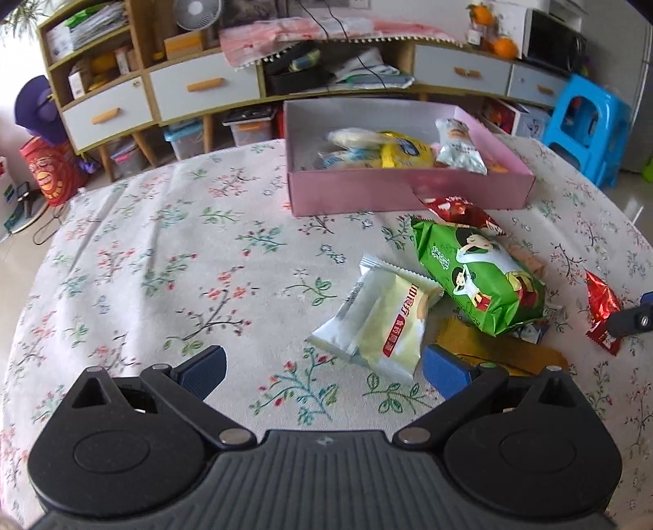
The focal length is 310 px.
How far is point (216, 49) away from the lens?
0.72 meters

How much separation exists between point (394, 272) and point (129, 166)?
120.7 centimetres

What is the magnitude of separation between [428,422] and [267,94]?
3.530 ft

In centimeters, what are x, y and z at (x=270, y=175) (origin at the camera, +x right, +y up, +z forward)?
(-5.7, 10.8, 30.8)

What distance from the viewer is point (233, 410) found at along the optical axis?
0.515ft

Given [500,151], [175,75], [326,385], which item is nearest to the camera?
[326,385]

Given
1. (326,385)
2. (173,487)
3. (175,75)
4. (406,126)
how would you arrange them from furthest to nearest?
(175,75) → (406,126) → (326,385) → (173,487)

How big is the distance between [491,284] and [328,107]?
1.055 ft

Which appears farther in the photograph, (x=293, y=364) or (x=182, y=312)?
(x=182, y=312)

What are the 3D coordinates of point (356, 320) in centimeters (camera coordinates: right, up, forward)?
(1.8, -2.5, 17.3)

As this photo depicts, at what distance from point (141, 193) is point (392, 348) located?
326 mm

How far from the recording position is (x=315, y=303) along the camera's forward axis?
0.20 meters

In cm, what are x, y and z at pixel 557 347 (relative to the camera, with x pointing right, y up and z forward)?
(17.3, -5.2, 17.2)

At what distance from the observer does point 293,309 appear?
0.660ft

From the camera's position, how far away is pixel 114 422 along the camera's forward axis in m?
0.05

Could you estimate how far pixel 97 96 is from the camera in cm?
68.5

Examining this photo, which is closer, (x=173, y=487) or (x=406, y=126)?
(x=173, y=487)

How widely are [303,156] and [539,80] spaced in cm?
137.4

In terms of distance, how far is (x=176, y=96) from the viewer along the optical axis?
0.80m

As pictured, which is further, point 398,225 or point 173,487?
point 398,225

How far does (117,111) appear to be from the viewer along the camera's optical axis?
29.95 inches

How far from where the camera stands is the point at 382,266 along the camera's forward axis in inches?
8.46

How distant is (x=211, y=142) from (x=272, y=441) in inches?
46.10
